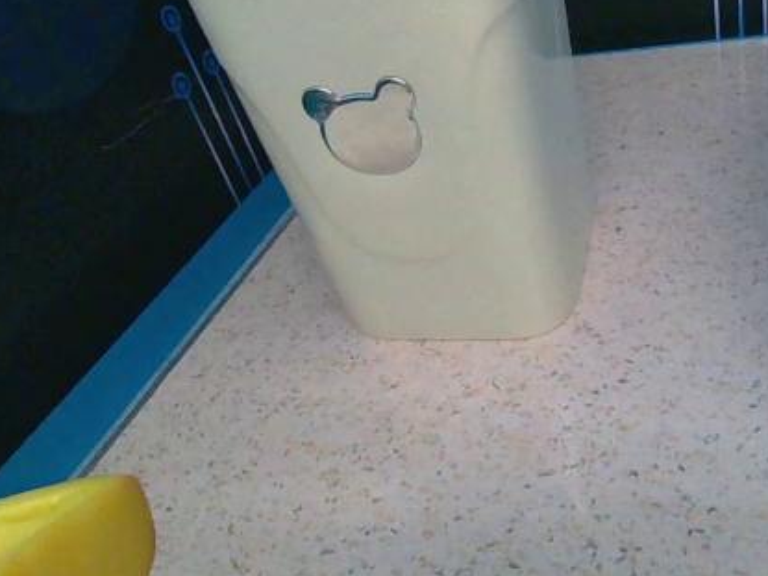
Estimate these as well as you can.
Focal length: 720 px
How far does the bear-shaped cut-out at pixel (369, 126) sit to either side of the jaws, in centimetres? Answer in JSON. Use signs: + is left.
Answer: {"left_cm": 5.3}
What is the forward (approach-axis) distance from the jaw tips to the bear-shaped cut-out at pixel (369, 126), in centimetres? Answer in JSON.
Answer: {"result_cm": 20.3}
